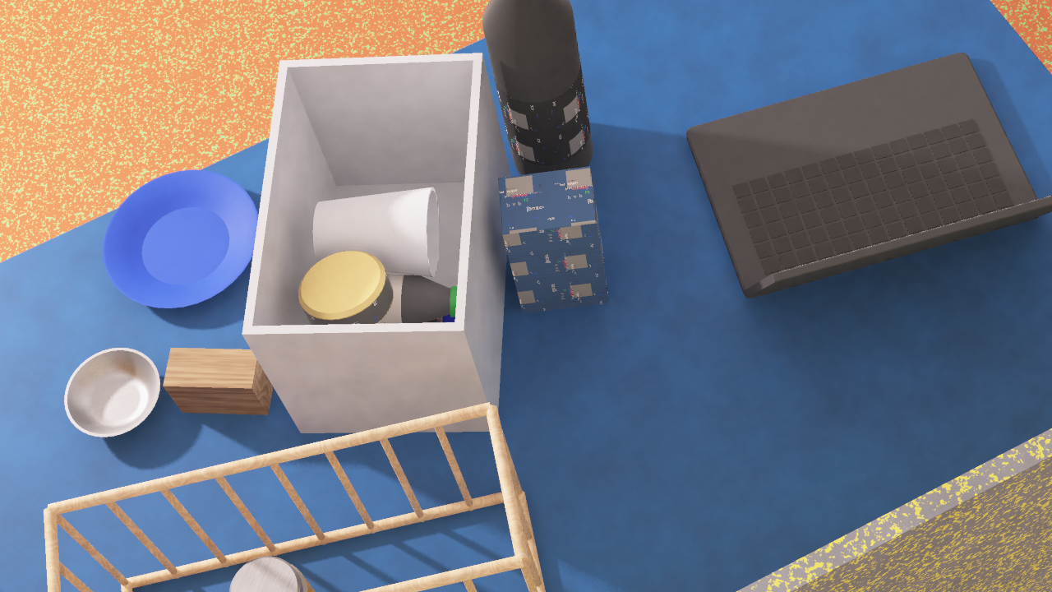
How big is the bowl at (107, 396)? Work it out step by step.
Physical span ~ 9.9 cm
Edges: (77, 427), (147, 357)
Span in pixels = sqrt((147 - 77)**2 + (427 - 357)**2) = 99 px
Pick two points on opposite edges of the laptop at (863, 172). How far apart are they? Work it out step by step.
Physical span ~ 31.5 cm
Edges: (714, 214), (1005, 133)
Span in pixels = sqrt((1005 - 714)**2 + (214 - 133)**2) = 302 px
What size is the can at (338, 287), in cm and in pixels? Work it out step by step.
Physical span ~ 8.8 cm
Edges: (298, 288), (391, 286)
Span in pixels = sqrt((391 - 298)**2 + (288 - 286)**2) = 93 px
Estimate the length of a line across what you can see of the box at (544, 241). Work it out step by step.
Physical span ~ 9.1 cm
Edges: (505, 246), (600, 234)
Span in pixels = sqrt((600 - 505)**2 + (246 - 234)**2) = 96 px
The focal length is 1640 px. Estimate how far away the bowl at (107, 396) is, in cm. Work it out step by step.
Depth = focal length * physical span / span in pixels = 1640 * 9.9 / 99 = 164.0 cm
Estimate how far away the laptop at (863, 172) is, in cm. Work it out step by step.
Depth = focal length * physical span / span in pixels = 1640 * 31.5 / 302 = 171.1 cm
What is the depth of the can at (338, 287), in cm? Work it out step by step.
Depth = focal length * physical span / span in pixels = 1640 * 8.8 / 93 = 155.2 cm
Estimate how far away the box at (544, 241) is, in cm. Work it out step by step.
Depth = focal length * physical span / span in pixels = 1640 * 9.1 / 96 = 155.5 cm
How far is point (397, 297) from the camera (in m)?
1.57
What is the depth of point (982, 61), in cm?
176.4
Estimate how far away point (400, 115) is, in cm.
165.8
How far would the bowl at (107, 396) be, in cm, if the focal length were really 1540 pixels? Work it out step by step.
Depth = focal length * physical span / span in pixels = 1540 * 9.9 / 99 = 154.0 cm
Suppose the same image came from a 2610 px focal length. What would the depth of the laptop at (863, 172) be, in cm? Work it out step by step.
Depth = focal length * physical span / span in pixels = 2610 * 31.5 / 302 = 272.2 cm
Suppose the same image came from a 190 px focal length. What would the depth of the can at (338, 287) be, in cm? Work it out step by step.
Depth = focal length * physical span / span in pixels = 190 * 8.8 / 93 = 18.0 cm
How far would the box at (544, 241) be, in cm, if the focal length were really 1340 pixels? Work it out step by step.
Depth = focal length * physical span / span in pixels = 1340 * 9.1 / 96 = 127.0 cm
